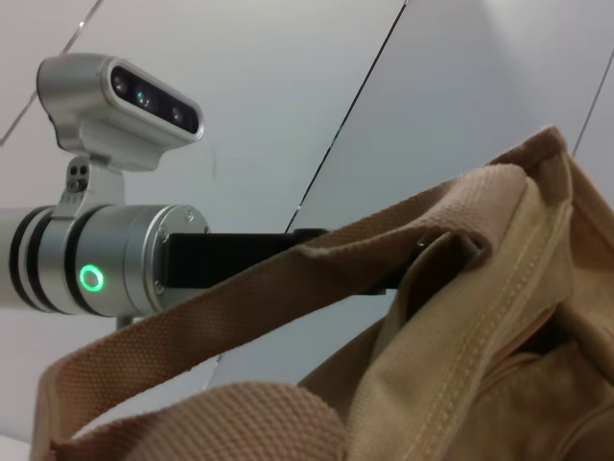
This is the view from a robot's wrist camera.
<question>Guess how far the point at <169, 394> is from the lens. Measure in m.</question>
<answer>The point at <169, 394> sits about 0.856 m away.</answer>
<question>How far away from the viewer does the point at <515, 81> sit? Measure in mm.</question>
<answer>Estimated at 776 mm.</answer>
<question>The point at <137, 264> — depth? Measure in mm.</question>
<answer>It's about 216 mm away.</answer>
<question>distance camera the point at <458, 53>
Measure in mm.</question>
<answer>It's about 877 mm away.</answer>
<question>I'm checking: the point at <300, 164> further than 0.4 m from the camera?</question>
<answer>Yep</answer>
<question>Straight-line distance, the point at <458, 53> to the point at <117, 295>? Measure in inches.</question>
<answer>~30.4 in</answer>
